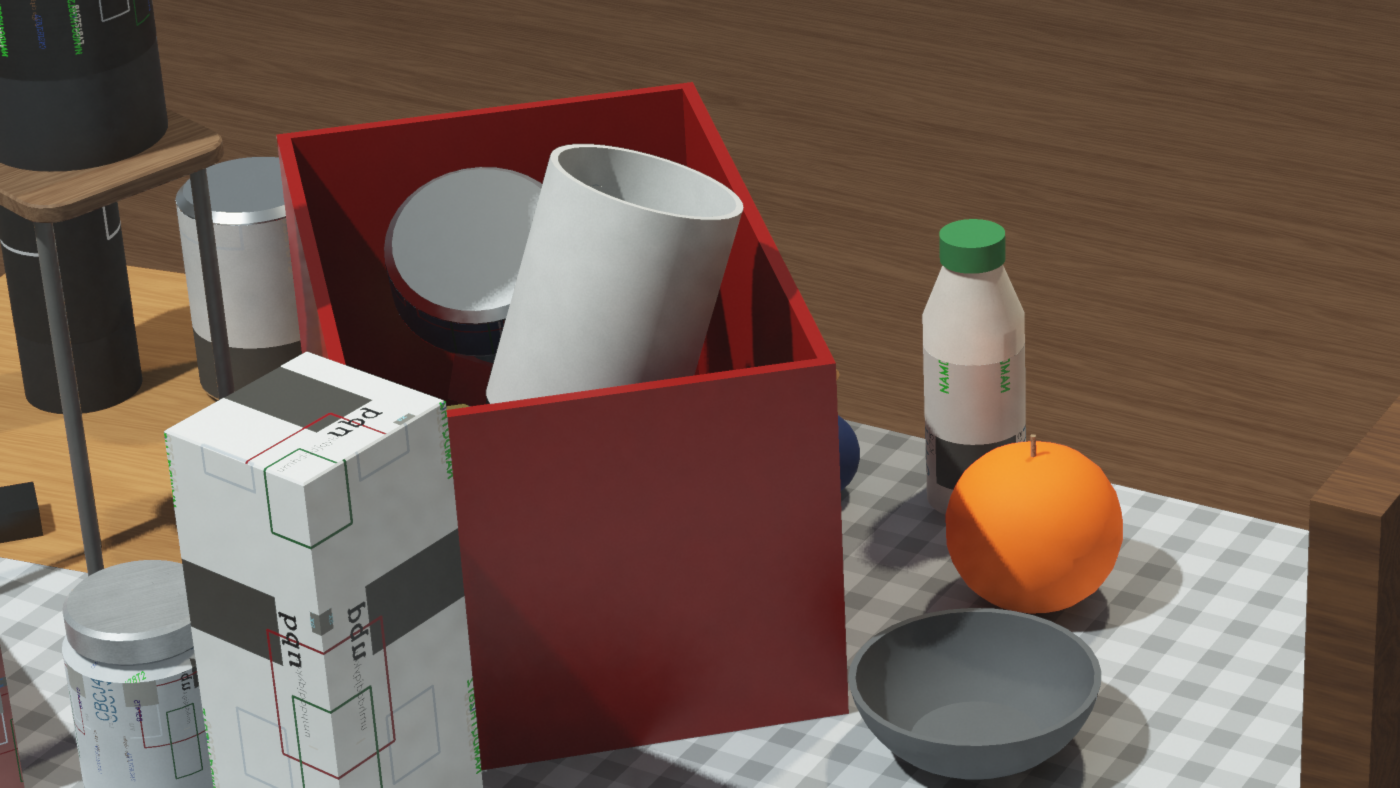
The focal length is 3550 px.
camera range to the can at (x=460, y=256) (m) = 1.6
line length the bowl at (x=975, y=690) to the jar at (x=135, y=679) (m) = 0.4
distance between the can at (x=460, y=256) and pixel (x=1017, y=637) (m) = 0.3
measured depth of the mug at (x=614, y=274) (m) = 1.5
